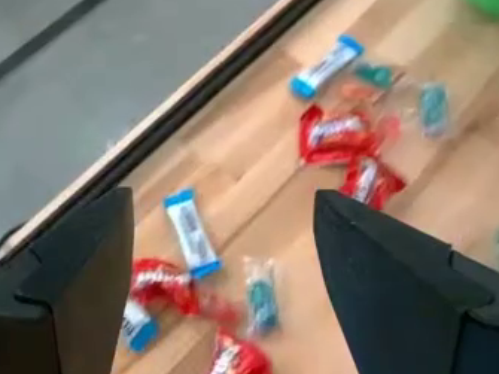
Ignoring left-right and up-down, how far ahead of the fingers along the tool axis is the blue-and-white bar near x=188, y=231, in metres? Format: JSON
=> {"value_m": 0.335}
